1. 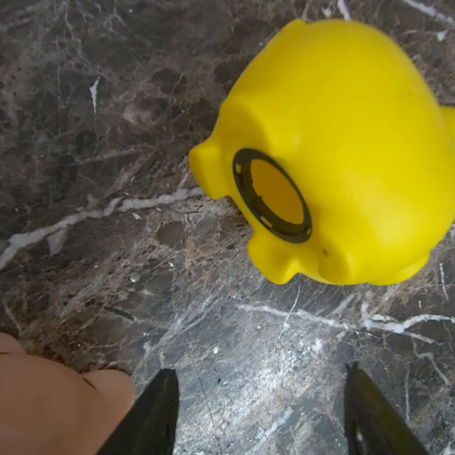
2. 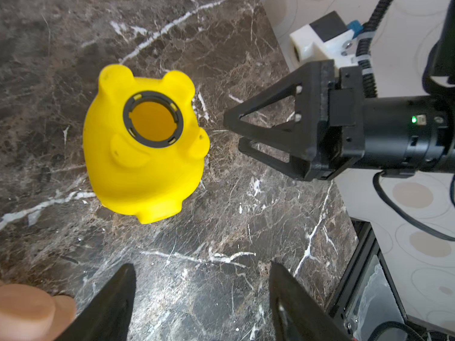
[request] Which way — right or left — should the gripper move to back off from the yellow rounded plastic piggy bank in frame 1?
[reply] left
